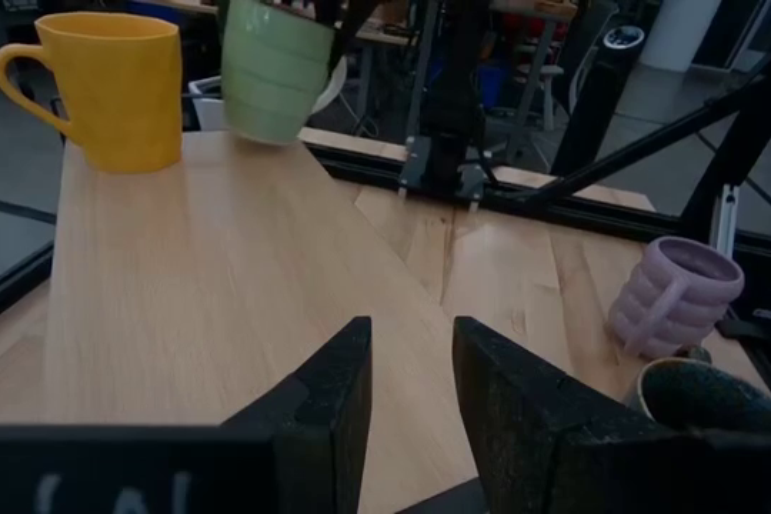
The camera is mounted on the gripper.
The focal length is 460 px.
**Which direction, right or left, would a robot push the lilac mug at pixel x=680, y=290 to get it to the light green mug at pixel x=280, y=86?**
Left.

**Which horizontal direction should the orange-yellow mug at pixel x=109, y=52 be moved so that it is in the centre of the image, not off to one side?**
Right.

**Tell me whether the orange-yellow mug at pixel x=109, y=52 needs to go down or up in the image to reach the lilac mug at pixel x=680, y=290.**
Down.

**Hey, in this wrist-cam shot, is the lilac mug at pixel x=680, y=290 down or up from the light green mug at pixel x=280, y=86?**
Down.

